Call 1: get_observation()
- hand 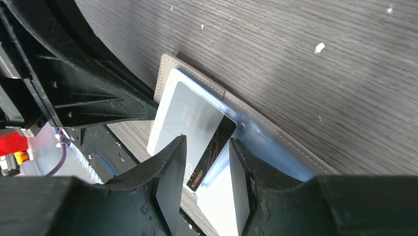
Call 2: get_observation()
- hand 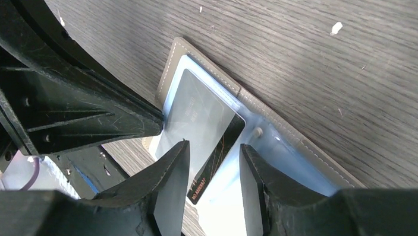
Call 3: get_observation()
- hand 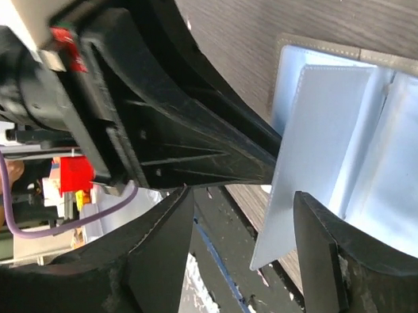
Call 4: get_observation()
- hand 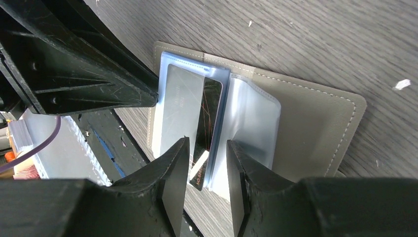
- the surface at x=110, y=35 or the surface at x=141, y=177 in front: surface at x=141, y=177
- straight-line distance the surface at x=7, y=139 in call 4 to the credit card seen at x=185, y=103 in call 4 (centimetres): 455
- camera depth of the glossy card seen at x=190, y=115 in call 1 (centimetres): 16
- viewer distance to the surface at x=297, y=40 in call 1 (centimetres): 11
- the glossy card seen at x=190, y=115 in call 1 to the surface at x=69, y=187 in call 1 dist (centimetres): 12
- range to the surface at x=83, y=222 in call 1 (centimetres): 4
